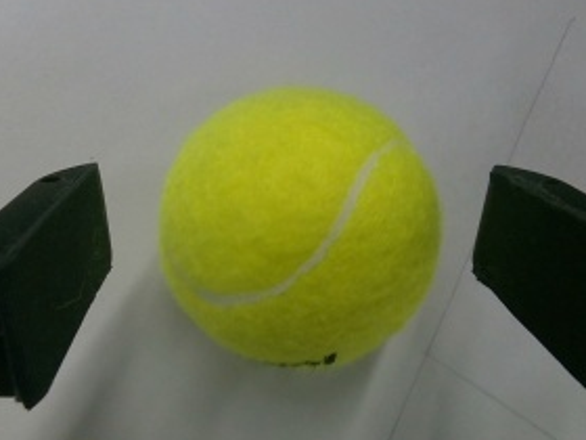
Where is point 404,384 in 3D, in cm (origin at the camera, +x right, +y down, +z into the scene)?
(3.3, 4.9, 13.8)

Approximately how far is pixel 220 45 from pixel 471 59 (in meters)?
0.109

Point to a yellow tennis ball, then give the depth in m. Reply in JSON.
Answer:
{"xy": [298, 229], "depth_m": 0.081}

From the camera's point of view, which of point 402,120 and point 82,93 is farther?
point 402,120

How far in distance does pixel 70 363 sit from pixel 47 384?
49mm

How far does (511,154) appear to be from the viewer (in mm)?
187

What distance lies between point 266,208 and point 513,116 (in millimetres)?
155

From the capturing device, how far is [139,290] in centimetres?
12.9

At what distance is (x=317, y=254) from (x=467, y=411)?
0.302ft

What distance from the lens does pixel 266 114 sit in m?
0.089

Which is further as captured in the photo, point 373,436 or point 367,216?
point 373,436

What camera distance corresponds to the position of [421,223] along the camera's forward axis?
3.65 inches

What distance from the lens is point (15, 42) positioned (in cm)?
15.1

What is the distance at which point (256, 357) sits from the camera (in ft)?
0.318

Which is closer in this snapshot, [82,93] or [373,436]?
[373,436]

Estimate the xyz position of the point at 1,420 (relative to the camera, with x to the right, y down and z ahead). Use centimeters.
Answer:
(-7.3, 5.0, 10.8)

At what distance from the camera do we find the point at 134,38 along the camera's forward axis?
0.164m

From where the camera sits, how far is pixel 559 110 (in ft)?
0.668
